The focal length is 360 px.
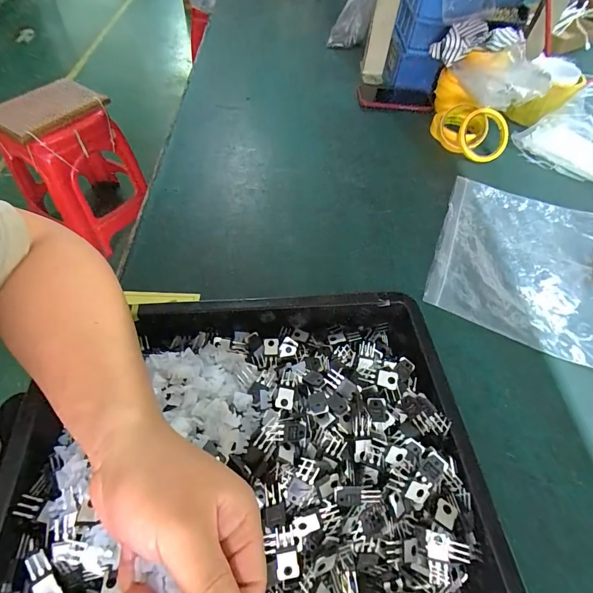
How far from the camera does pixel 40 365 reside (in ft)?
0.869

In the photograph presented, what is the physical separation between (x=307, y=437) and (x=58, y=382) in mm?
193

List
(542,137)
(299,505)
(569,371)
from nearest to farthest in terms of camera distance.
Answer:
(299,505) → (569,371) → (542,137)

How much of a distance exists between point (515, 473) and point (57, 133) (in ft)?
4.471

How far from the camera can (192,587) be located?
0.582 ft

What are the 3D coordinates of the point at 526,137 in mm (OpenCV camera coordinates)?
(472, -329, 729)

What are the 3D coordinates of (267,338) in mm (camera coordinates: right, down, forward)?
(-31, 45, 389)

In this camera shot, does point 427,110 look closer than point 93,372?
No

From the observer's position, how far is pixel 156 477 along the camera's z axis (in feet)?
0.635

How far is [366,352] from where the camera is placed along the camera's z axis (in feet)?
1.175

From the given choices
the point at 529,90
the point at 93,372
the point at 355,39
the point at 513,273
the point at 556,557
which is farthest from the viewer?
the point at 355,39

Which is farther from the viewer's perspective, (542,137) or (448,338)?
(542,137)

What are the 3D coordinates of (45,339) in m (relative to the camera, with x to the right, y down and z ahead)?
(-0.182, 0.030, 0.260)

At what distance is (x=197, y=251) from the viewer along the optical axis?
0.526 m

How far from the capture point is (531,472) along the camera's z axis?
1.196 feet

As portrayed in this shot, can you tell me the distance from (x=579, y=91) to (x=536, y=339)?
600 millimetres

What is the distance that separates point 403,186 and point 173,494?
1.858ft

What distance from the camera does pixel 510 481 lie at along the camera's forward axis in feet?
1.174

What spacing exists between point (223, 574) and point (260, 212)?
449 millimetres

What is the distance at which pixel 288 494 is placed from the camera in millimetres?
274

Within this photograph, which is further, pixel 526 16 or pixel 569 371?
pixel 526 16

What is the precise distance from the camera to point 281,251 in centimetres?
52.9

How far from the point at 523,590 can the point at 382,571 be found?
13.8 centimetres
